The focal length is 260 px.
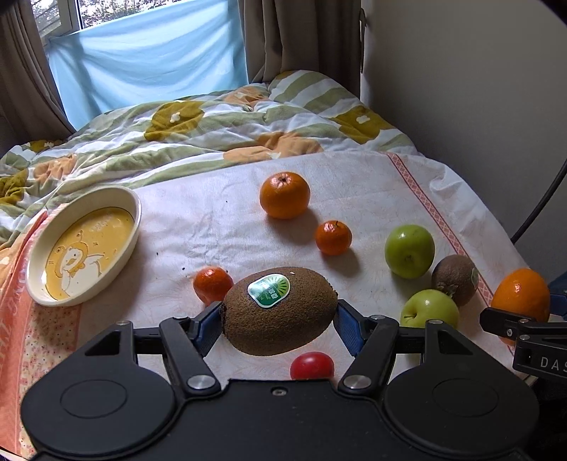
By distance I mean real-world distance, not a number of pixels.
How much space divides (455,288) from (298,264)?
0.160 m

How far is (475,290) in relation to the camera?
203mm

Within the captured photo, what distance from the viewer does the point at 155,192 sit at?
1.192 feet

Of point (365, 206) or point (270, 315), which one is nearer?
point (270, 315)

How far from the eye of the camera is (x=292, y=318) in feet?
0.395

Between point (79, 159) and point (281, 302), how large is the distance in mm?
1118

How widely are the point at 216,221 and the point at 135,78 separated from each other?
1432 millimetres

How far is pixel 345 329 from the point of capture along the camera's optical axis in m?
0.118

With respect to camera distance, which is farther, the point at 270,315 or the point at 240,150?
the point at 240,150

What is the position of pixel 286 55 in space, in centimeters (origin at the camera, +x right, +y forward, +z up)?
(3.5, 98.6, 87.6)

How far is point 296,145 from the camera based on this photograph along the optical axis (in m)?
0.724

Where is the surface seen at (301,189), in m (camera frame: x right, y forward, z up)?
(0.026, 0.294, 0.064)

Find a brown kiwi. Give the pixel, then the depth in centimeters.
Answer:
(280, 311), 12.1 centimeters

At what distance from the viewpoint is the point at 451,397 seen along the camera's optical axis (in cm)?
4.7

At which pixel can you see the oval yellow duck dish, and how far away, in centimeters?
(83,248), 28.9 centimeters

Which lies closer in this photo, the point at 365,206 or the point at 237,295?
the point at 237,295

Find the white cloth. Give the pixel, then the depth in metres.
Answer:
(213,227), 0.309 metres

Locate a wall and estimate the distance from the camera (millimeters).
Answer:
[478, 89], 538 millimeters

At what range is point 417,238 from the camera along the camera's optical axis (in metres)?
0.226

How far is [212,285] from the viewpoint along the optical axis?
0.728 feet

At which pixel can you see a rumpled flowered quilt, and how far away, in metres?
[198, 131], 0.801 metres

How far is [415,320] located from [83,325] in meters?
0.331
